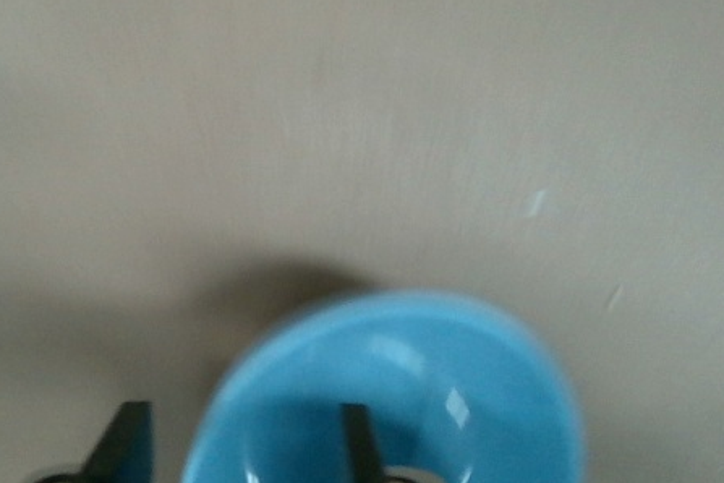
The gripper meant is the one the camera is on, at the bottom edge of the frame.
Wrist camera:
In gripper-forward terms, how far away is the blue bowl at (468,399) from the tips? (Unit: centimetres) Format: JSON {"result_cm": 3.7}
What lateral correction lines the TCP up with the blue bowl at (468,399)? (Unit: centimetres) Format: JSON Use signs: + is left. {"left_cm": -7.0}
